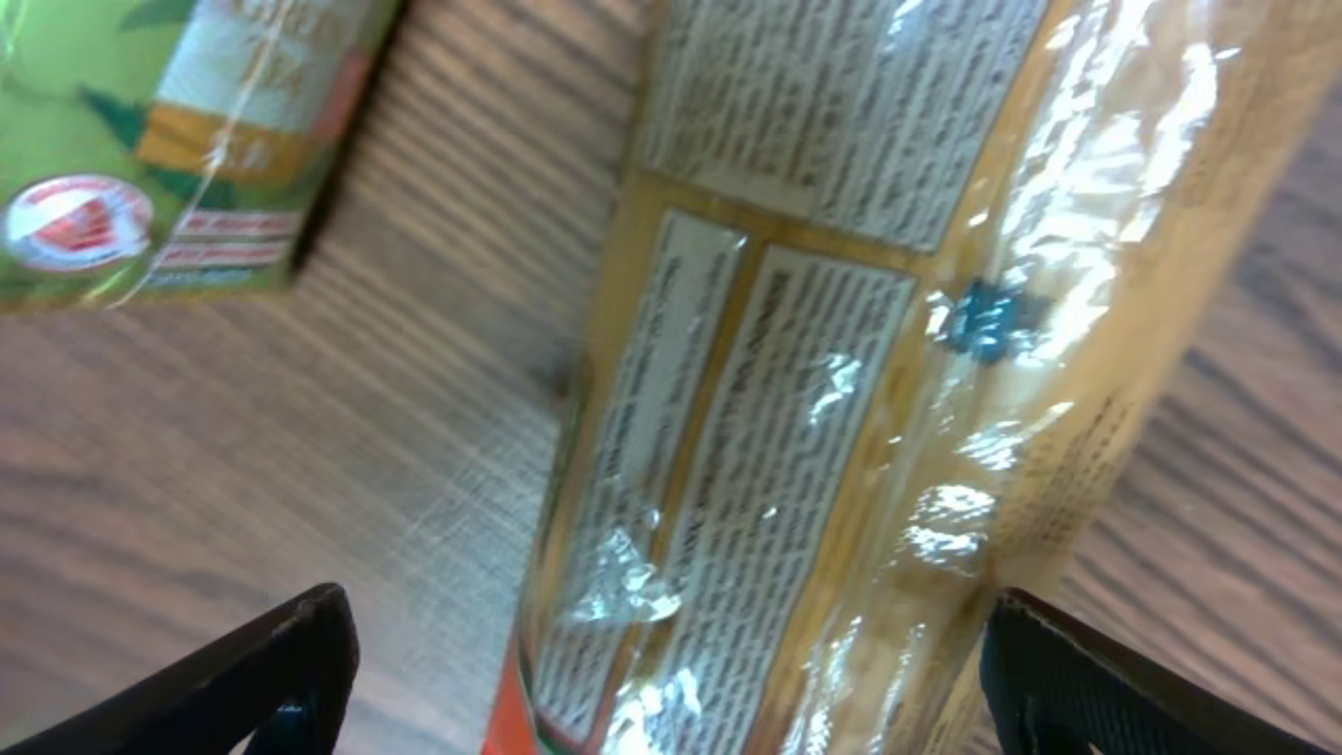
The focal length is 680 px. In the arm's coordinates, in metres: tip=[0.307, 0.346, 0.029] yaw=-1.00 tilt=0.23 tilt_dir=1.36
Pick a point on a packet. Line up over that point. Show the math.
Packet: at (179, 101)
Where the gripper would land: (663, 624)
Gap right in the image: about -0.061 m
Gap up in the image: about 0.069 m
Image right, in the arm's axes = (cos(yaw), sin(yaw)) = (cos(-1.00), sin(-1.00)) = (0.540, -0.841)
Image up, in the arm's axes = (-sin(yaw), cos(yaw)) = (0.841, 0.540)
Move = gap right * image right + gap up * image up = -0.061 * (0.540, -0.841) + 0.069 * (0.841, 0.540) = (0.025, 0.089) m
Target = tip + move = (0.307, 0.346) + (0.025, 0.089) = (0.332, 0.435) m
Distance to move = sqrt(0.025^2 + 0.089^2) = 0.092 m
Lined up already (within 0.02 m)? 0.092 >= 0.02, so no
